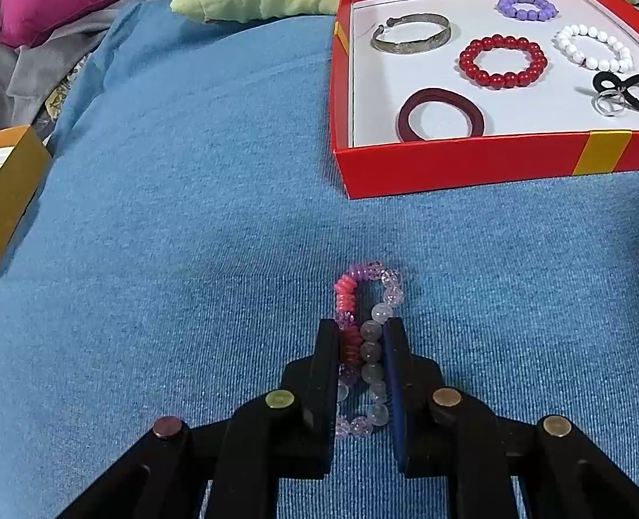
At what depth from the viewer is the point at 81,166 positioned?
0.29 m

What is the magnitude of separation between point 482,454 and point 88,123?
1.530 ft

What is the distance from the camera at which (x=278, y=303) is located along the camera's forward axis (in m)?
0.15

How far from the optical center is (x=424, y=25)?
24.0cm

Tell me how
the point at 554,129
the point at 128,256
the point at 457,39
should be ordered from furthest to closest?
the point at 457,39, the point at 128,256, the point at 554,129

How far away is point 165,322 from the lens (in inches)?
6.43

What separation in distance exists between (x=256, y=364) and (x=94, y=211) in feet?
0.62

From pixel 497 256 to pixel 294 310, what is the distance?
0.09 m

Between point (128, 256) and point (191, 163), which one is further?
point (191, 163)

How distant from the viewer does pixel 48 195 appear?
0.933 feet

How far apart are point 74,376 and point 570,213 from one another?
267mm

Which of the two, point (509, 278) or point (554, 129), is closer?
point (509, 278)

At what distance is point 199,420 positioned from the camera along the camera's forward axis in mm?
134

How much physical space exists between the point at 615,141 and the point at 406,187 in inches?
4.04

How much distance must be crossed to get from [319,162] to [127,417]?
164 millimetres

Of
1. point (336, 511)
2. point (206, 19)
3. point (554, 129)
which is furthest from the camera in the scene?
point (206, 19)

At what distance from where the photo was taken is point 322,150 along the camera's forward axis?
0.639 feet

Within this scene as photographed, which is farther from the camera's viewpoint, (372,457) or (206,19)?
(206,19)

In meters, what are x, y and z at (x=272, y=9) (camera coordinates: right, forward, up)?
(-0.058, 0.322, 0.267)

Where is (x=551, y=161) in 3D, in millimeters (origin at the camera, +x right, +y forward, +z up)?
(103, 134, 43)

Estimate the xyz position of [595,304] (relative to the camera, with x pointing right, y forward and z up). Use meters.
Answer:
(0.105, 0.109, -0.020)

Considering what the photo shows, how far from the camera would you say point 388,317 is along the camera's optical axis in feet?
0.40

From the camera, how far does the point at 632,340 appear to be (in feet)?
0.32
